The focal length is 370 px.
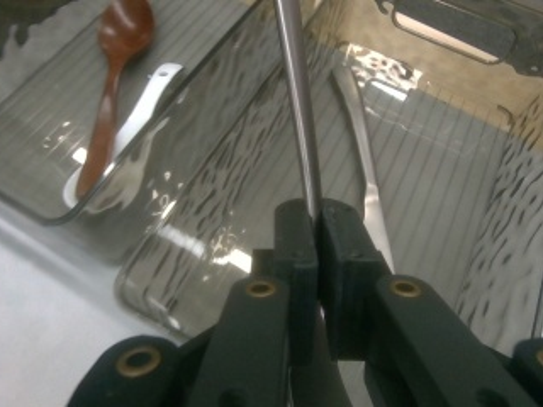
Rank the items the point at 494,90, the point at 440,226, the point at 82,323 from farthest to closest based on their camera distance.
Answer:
the point at 494,90
the point at 440,226
the point at 82,323

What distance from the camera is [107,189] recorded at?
0.543 ft

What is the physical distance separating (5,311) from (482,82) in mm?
351

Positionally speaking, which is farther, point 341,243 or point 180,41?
point 180,41

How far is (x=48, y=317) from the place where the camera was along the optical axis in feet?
0.685

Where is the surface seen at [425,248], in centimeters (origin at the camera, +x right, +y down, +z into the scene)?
(9.8, 2.9, 23.3)

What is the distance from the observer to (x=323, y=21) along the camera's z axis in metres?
0.241

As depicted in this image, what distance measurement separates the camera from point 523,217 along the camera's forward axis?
0.191 m

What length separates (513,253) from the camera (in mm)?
184

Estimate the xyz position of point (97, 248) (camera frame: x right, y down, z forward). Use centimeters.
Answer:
(-9.0, 2.3, 19.2)

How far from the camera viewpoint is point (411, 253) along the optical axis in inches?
9.11

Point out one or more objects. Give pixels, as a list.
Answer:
- thin metal utensil handle [296,102]

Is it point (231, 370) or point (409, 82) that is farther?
point (409, 82)

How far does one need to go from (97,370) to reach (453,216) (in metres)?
0.240

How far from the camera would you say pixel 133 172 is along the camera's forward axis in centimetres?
17.8

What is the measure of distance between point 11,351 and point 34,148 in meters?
0.129

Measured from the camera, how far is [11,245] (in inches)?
8.85
